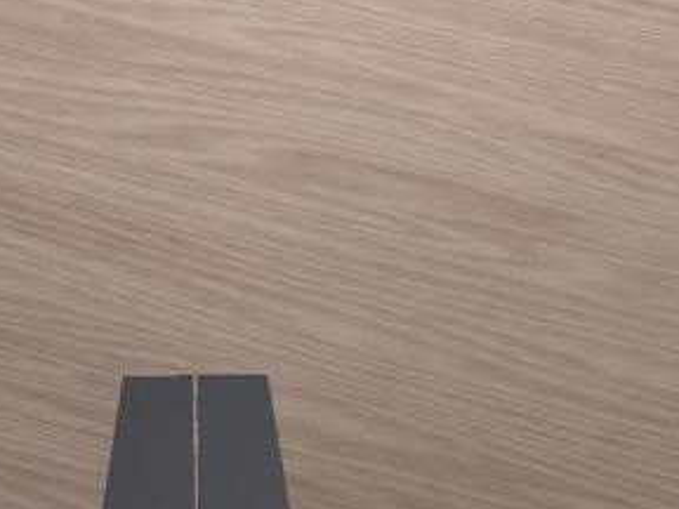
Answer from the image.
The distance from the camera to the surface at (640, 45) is 220 millimeters.
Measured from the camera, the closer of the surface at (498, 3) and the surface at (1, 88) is the surface at (1, 88).
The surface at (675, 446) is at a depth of 204 millimeters.
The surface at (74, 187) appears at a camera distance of 173 millimeters.
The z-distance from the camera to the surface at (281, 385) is 180 millimeters.
